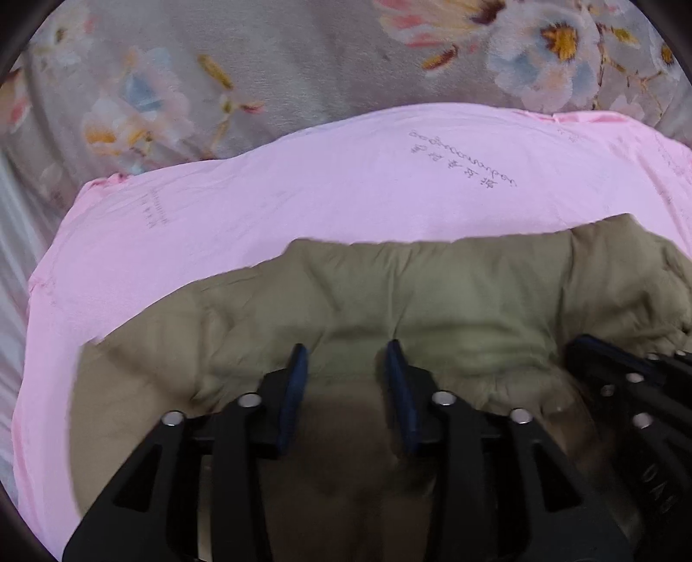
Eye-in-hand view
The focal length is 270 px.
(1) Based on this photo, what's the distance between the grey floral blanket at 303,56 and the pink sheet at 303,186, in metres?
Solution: 0.180 m
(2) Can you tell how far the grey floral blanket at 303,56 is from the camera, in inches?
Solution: 9.2 in
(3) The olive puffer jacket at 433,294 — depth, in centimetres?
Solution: 12.8 cm
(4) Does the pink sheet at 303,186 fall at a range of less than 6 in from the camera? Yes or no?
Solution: no
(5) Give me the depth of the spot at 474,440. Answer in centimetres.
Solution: 5.8 cm
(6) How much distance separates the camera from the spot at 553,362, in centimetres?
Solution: 10.6 cm
